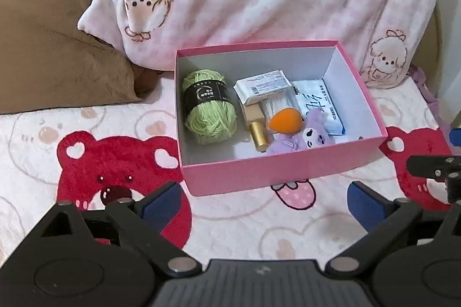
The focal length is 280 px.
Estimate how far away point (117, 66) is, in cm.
42.1
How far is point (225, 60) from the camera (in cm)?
45.4
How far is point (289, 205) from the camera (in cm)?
40.2
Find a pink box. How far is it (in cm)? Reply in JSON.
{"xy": [231, 166], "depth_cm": 32.4}
